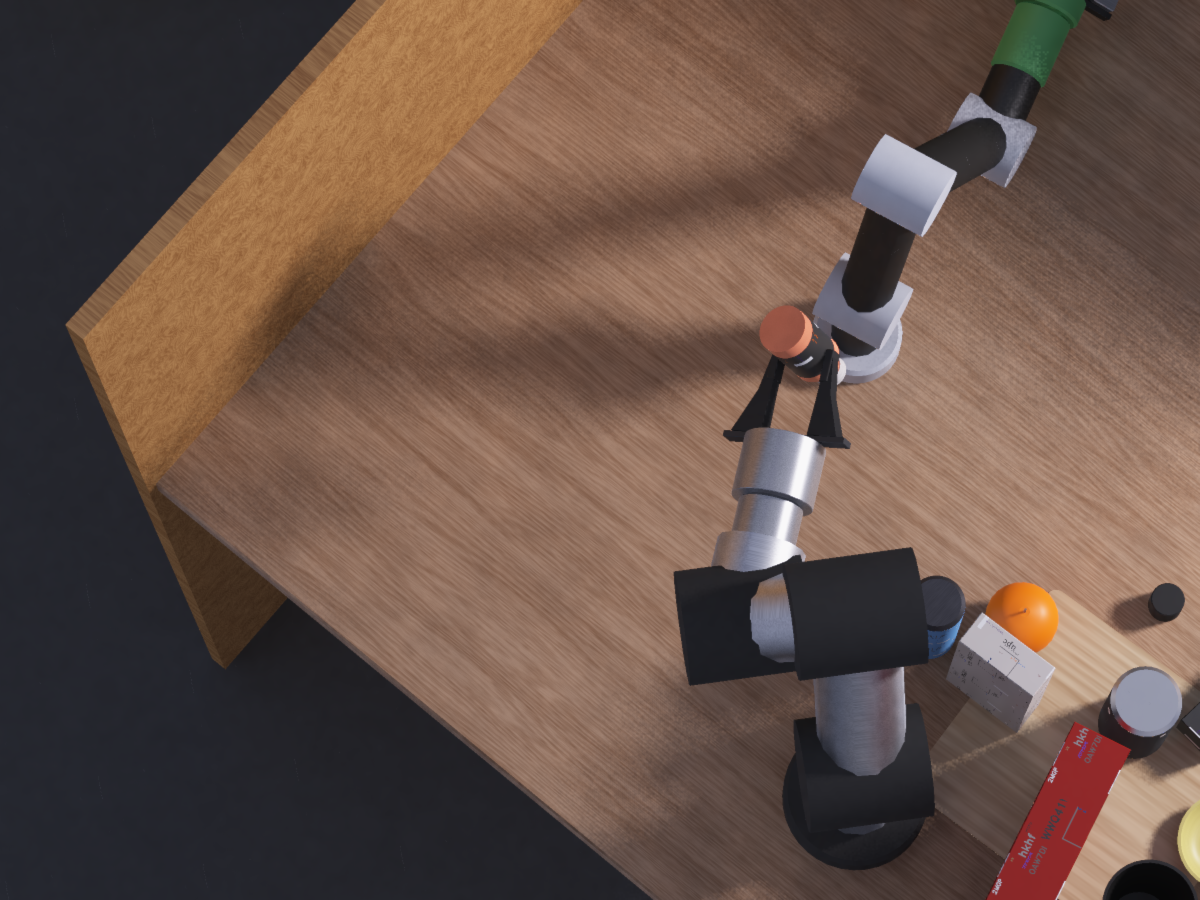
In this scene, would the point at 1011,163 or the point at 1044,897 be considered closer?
the point at 1044,897

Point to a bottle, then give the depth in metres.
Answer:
(798, 343), 4.040 metres

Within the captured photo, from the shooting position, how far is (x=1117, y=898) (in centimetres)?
421.3

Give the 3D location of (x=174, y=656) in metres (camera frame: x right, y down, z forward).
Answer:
(-0.487, 0.236, 5.160)

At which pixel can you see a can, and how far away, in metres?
(1141, 710), 4.147 metres

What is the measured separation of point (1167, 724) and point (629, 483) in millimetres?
571

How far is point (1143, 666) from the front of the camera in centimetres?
416.1

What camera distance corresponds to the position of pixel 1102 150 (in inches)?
173.65

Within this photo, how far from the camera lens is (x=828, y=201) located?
439.9 cm

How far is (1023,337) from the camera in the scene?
436.4cm

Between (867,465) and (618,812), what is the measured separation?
41.3 cm

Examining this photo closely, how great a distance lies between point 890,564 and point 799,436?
0.575 feet

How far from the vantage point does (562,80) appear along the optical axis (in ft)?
14.54

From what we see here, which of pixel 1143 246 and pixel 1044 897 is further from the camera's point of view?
pixel 1143 246

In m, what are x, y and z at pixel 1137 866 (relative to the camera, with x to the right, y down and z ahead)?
(0.494, 0.383, 4.146)

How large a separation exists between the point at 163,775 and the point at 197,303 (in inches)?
47.82

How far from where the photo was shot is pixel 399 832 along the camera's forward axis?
5108mm

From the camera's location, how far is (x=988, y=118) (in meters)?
4.31
